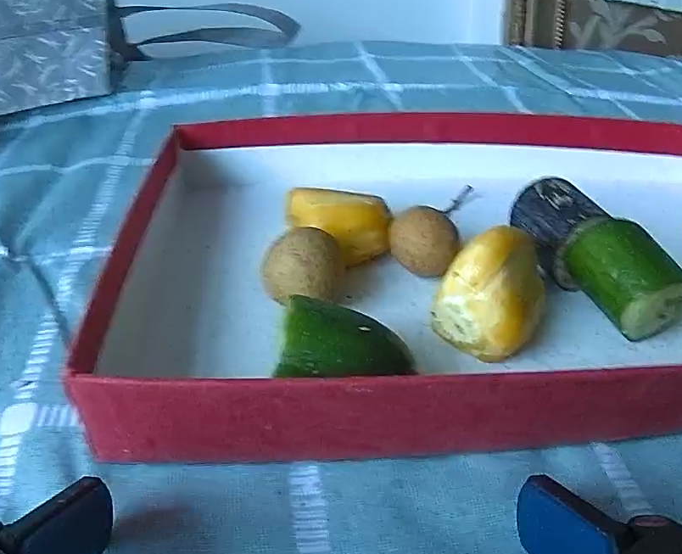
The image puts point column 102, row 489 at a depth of 5.0 in.
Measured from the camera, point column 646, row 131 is 12.5 in away.
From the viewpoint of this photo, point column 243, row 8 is 22.0 in away.
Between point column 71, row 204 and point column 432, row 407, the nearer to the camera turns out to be point column 432, row 407.
